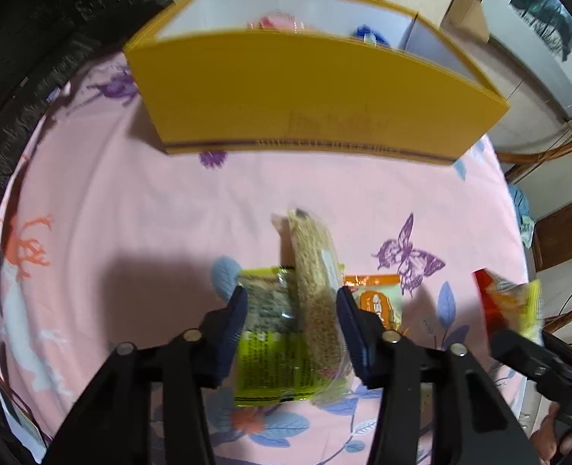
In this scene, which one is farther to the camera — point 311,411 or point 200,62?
point 311,411

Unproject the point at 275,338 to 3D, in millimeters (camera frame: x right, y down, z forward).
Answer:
(-7, 70, 144)

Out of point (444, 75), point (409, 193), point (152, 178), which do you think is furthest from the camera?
point (409, 193)

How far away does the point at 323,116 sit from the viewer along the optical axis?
16.9 cm

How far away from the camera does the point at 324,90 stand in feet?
0.47

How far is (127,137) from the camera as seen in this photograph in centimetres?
20.5

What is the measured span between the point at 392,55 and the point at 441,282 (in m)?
0.19

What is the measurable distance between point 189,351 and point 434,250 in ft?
0.71

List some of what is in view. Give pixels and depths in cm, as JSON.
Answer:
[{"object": "pink flowered tablecloth", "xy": [137, 217], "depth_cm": 17.8}, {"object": "green packet", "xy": [272, 351], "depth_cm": 14.1}, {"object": "small orange packet", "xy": [379, 298], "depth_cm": 17.1}, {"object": "open yellow box", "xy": [310, 94], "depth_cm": 14.7}]

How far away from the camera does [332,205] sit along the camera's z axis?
19.9 cm

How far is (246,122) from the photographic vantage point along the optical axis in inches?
6.80

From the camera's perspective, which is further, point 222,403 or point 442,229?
point 442,229

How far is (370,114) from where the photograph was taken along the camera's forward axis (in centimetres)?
16.4

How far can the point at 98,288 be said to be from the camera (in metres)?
0.15

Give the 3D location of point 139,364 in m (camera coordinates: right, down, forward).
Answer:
(-0.052, 0.046, 0.061)

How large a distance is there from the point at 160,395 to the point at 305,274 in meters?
0.15

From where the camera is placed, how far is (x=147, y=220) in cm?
17.8

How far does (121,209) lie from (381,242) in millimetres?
236
